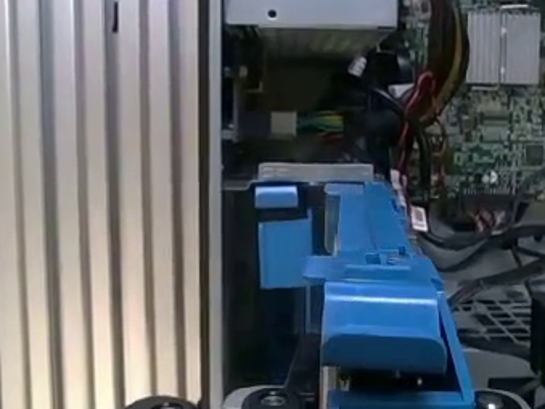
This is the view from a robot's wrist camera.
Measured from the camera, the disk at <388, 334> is 4.4 in away.
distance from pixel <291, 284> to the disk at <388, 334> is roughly 5.4 in
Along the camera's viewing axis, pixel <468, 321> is 13.9 in out.
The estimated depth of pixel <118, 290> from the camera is 15.8 in.
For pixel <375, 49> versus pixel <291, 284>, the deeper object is pixel <375, 49>.
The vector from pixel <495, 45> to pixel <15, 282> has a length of 12.7 in.
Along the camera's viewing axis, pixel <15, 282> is 15.7 in out.
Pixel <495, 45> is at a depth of 14.4 in.
